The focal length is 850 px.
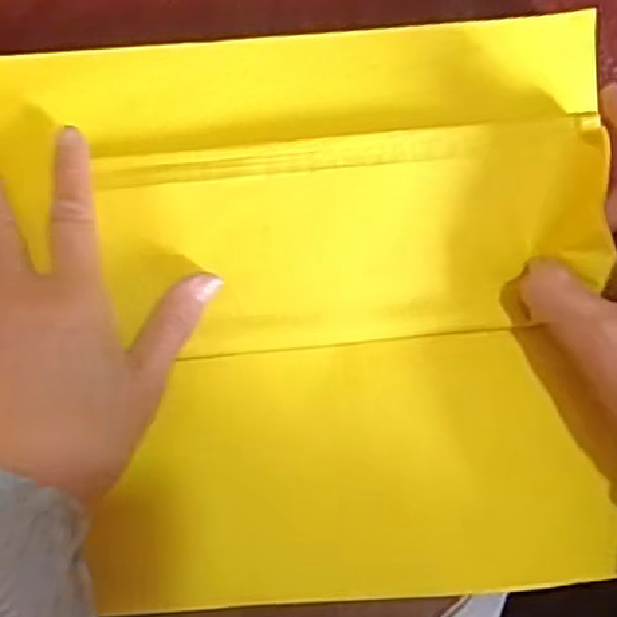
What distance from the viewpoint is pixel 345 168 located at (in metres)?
0.40

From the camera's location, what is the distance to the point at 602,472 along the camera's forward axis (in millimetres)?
407

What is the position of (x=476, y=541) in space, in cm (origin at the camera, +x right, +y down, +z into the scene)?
(7.5, 10.6, 40.5)

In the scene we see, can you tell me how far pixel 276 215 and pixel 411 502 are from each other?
14.6cm

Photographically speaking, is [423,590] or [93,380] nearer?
[93,380]

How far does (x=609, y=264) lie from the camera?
15.86 inches

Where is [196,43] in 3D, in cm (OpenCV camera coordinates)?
(-5.6, -13.3, 42.2)

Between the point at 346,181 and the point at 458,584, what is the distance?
19.1cm

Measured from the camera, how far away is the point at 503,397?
16.03 inches

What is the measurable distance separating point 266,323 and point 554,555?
0.17 m

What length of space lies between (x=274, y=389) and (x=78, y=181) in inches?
5.15

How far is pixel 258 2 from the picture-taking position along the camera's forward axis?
1.452ft

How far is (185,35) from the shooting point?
43.3 centimetres

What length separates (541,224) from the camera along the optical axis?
0.41 meters

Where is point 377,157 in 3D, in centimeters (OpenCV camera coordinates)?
(3.1, -7.1, 40.4)

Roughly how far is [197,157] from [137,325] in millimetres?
86

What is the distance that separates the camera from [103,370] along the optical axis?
0.34 meters

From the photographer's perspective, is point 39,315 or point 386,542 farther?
point 386,542

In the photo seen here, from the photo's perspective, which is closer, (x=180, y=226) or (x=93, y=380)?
(x=93, y=380)

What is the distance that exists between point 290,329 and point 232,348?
28 mm

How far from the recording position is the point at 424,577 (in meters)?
0.40
